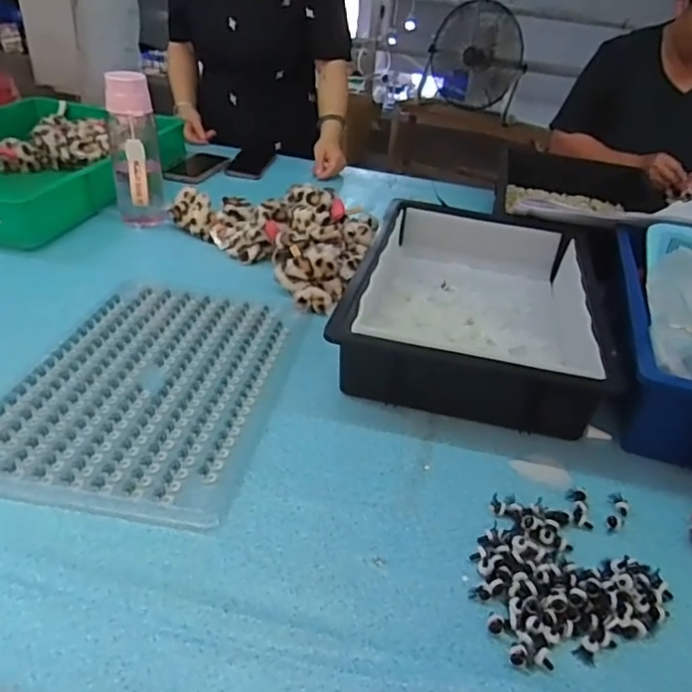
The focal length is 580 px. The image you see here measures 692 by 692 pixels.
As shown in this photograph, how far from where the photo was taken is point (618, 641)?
42.8 centimetres

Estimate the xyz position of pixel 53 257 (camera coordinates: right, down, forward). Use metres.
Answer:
(-0.430, -0.130, 0.883)

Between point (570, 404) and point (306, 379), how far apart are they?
29.4 cm

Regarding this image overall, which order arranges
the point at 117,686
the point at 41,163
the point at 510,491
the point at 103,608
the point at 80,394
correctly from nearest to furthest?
the point at 117,686 < the point at 103,608 < the point at 510,491 < the point at 80,394 < the point at 41,163

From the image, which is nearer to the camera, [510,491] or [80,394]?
[510,491]

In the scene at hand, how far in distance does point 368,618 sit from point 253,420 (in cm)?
24.8

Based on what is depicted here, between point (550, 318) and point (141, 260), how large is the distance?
1.994 ft

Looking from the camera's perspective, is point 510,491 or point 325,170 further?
point 325,170

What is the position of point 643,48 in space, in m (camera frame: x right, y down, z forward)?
(0.682, -0.677, 1.309)

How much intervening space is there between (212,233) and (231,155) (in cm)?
42.9

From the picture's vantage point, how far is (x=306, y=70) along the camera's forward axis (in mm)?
1365

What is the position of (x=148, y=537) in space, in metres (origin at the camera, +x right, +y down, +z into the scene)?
(-0.163, 0.160, 0.485)

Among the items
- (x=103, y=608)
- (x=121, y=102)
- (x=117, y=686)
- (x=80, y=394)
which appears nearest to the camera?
(x=117, y=686)

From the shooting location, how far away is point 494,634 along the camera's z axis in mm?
427

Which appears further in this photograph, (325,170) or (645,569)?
(325,170)

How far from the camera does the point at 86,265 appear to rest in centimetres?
86.6

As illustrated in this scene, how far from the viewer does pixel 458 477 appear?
567mm

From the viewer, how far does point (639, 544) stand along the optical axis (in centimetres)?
50.5

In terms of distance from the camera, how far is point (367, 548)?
49.1 centimetres

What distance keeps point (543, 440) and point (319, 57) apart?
111.0cm

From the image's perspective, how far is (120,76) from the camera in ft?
2.906

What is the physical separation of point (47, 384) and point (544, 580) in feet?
1.738

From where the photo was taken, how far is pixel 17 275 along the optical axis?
2.707ft
